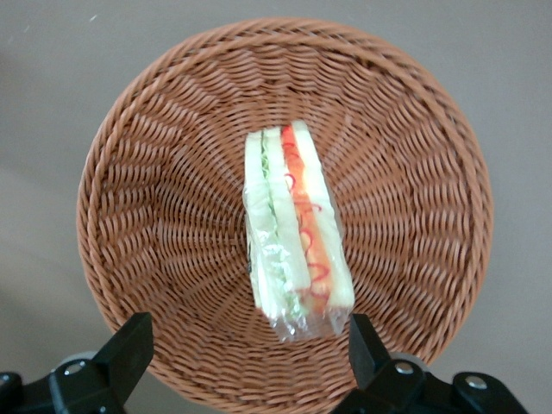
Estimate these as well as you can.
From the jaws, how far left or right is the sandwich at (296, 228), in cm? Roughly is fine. Right: 2 cm.
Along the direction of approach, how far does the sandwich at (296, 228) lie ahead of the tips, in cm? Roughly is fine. About 3 cm.
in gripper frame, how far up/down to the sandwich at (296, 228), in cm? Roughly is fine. Up: 4 cm.
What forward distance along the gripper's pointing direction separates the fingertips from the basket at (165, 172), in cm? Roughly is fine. About 13 cm.
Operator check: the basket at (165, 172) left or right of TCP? Left.
